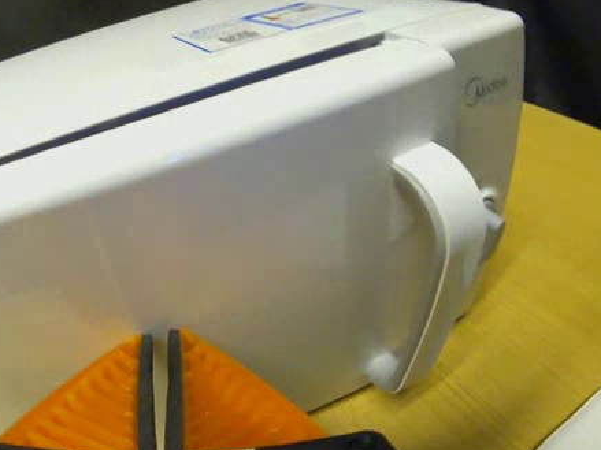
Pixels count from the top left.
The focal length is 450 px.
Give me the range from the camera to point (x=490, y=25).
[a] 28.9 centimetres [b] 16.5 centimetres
[b]
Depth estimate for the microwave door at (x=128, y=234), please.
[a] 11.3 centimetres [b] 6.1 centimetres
[a]
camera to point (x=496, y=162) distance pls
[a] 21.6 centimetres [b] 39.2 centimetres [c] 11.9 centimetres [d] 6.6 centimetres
[a]
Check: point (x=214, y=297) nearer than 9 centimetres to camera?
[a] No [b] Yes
[a]
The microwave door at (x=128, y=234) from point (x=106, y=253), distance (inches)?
0.4 inches
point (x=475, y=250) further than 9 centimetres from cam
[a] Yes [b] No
[a]
